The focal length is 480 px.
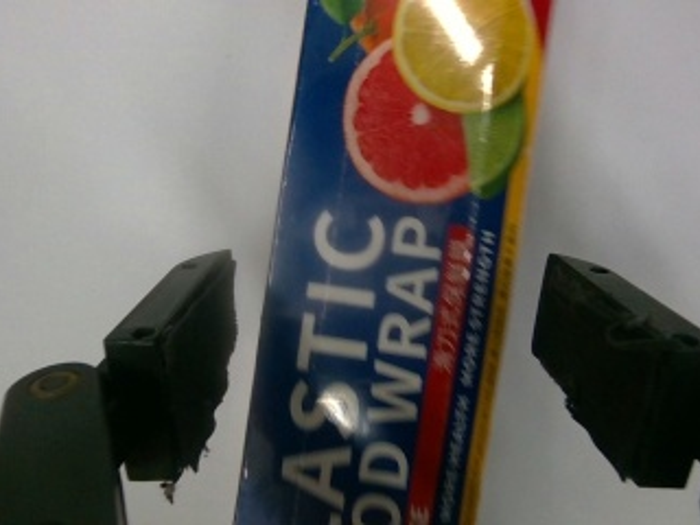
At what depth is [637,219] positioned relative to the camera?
0.16m

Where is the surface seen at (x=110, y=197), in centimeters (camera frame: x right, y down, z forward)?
(-7.4, -2.0, 14.5)

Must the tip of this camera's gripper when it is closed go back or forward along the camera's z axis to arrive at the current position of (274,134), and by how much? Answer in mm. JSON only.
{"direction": "forward", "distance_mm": 35}

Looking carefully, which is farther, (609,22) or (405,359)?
(609,22)

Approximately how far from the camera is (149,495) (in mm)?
149

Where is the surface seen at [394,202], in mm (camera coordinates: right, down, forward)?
(9, -12, 95)

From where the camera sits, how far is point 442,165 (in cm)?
9.5

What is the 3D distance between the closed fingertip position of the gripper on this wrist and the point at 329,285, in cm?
2.0

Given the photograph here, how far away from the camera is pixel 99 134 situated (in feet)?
0.47

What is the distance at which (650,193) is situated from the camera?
0.16m

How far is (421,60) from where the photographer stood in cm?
9.4

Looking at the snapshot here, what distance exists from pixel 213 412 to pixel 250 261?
70 mm

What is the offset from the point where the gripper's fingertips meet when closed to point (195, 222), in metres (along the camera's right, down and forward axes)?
(-0.054, -0.019, 0.034)

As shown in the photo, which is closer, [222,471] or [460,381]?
[460,381]

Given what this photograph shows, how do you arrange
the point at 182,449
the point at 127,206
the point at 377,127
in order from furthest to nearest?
the point at 127,206 → the point at 377,127 → the point at 182,449

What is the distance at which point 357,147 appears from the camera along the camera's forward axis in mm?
95

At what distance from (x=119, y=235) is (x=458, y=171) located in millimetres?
106

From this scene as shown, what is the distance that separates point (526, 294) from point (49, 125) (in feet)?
0.52

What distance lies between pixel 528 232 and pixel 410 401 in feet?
0.27

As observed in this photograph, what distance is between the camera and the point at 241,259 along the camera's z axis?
0.15 meters

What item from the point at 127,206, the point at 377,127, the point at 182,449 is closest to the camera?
the point at 182,449

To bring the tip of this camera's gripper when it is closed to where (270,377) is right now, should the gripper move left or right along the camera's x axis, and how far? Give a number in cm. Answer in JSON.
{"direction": "left", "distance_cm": 2.2}

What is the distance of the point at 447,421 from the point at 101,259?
11.3cm

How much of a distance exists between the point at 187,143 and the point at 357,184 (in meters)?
0.08

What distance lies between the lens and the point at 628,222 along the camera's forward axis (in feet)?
0.51

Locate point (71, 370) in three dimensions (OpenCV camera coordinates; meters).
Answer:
(-0.039, 0.015, 0.066)

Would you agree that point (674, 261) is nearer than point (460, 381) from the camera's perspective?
No
